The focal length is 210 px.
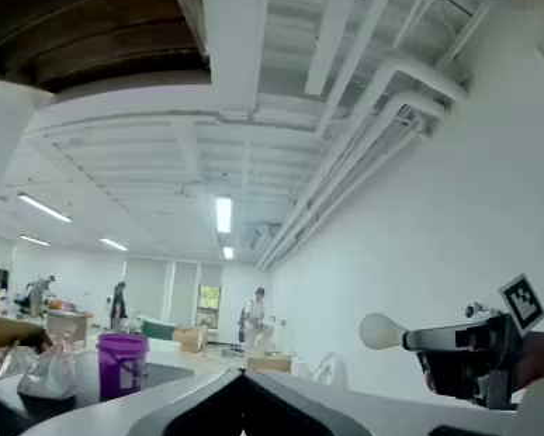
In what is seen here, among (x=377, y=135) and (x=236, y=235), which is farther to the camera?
(x=236, y=235)

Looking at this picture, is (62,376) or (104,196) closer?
(62,376)

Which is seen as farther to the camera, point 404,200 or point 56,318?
point 56,318

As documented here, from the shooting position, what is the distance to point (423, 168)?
1355mm

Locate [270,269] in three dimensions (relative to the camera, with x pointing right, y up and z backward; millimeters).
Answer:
(-19, -1208, -4961)

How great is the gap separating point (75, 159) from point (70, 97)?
131.6cm

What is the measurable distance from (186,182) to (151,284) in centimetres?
335.3

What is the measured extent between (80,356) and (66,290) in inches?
188.70

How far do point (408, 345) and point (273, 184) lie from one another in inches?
103.39

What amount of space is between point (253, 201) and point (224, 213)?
635mm

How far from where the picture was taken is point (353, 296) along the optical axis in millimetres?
1881

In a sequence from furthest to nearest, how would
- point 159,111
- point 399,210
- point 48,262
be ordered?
point 48,262, point 399,210, point 159,111

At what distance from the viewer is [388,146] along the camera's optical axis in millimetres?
1555

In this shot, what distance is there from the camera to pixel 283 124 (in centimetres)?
145.2

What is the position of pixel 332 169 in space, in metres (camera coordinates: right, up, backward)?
(0.535, 0.436, -1.921)

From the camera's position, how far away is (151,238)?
4.267 metres

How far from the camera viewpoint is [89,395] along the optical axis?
0.318 meters

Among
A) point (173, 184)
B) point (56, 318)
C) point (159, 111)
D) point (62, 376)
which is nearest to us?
point (62, 376)

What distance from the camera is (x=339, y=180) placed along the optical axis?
190.0cm

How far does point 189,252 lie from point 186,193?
2863mm

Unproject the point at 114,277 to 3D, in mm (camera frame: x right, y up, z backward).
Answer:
(-3641, -1265, -3993)

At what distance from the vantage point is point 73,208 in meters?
3.054

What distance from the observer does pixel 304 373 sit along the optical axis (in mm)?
2284
